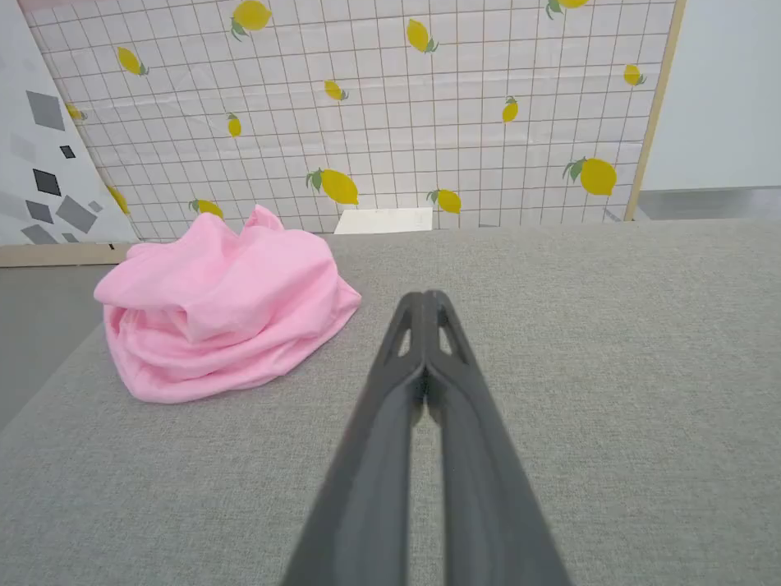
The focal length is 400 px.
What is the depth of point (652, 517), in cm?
19.6
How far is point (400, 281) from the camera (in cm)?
37.4
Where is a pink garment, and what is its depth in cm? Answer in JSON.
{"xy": [225, 301], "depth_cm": 26.2}
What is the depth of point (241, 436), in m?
0.261
